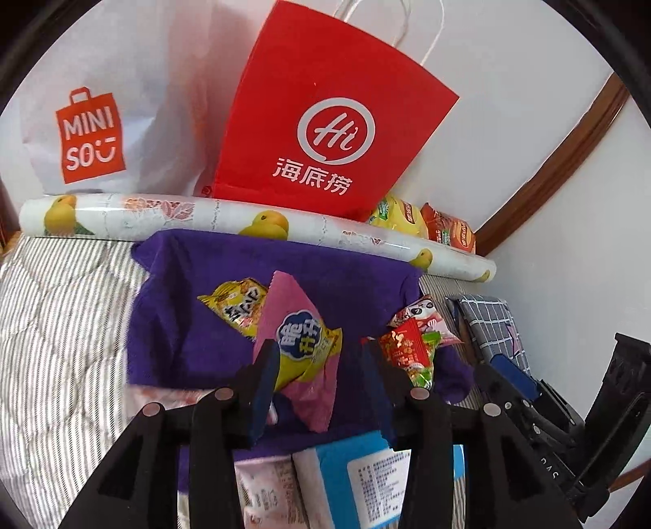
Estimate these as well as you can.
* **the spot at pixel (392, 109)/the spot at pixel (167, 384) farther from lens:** the spot at pixel (392, 109)
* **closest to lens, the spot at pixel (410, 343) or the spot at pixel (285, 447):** the spot at pixel (285, 447)
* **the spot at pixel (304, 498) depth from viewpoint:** 6 in
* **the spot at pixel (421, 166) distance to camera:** 16 in
